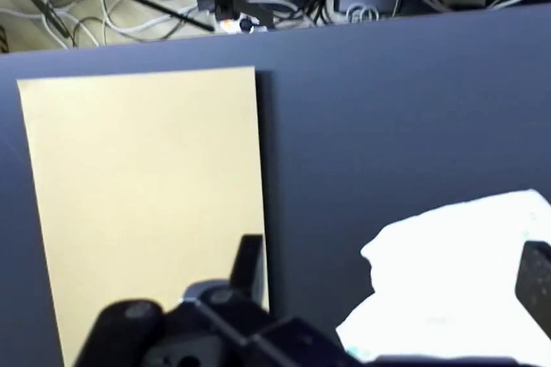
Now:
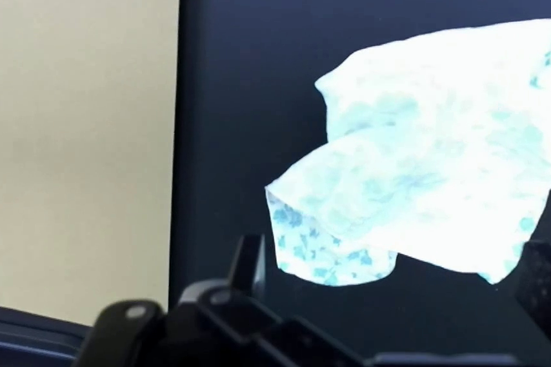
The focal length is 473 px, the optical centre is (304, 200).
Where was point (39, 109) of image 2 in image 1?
[182, 285]
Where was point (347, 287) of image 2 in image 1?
out of view
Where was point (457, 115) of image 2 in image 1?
[471, 265]
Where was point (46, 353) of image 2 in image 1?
out of view
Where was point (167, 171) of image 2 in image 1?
hidden
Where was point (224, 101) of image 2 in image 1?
[300, 269]
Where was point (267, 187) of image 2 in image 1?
[338, 329]
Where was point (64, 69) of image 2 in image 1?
[196, 258]
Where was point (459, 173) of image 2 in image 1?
[487, 309]
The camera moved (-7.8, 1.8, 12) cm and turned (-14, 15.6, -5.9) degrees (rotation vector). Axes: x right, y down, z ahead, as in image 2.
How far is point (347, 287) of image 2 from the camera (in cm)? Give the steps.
Match in image 1: out of view, so can't triangulate
Estimated depth ≈ 41.8 cm
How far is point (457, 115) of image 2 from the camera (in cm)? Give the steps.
Match in image 1: (471, 265)
Lens distortion: small
With the camera's turn undone = (471, 265) rotated by (14, -15.6, 5.9) degrees = (334, 157)
Disparity in x = 334 − 457 = -123 px
Pixels from centre = 334 − 304 = 30 px
Depth = (focal length × move right − pixels from centre × move ahead) / disparity = (473 × (-7.8) − 30 × 12) / (-123) = (-3689.4 − 360) / (-123) = -4049.4 / (-123) = 32.9 cm
